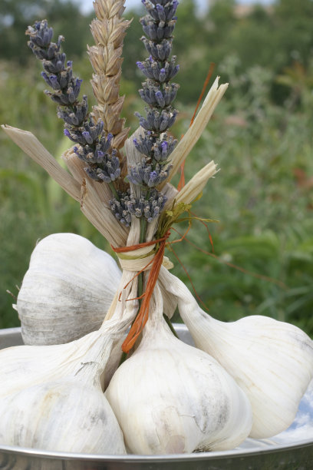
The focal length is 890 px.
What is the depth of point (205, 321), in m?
0.393
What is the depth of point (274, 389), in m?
0.374
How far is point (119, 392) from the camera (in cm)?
35.2
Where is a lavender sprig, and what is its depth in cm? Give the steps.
Location: (74, 107)
Endpoints: (34, 24), (115, 192)
Apparent span = sqrt((115 - 34)^2 + (192 - 24)^2) = 187 px
True span: about 7.5 cm
Depth = focal length * true span / apparent span = 890 * 7.5 / 187 = 35.7 cm
